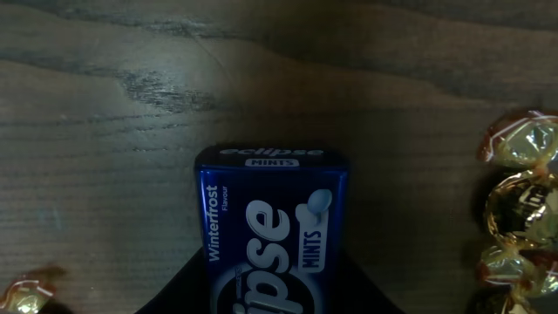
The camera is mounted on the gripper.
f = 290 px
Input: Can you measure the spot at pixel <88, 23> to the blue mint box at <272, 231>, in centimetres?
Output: About 7.9 centimetres, straight-line.
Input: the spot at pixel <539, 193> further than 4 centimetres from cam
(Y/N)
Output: Y
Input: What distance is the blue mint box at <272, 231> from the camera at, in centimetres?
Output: I'd say 7.2 centimetres.
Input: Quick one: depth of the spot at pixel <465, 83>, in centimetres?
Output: About 8.7 centimetres.
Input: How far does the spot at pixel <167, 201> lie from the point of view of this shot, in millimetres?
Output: It's roughly 96 millimetres from the lens.
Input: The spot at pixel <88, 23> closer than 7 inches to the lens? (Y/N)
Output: Y
